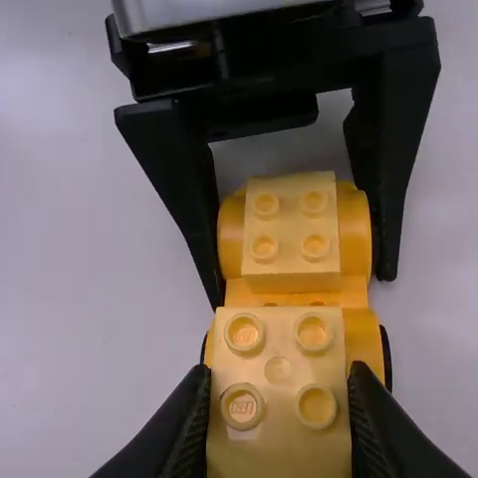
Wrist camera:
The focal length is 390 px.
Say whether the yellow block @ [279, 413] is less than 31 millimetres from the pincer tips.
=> yes
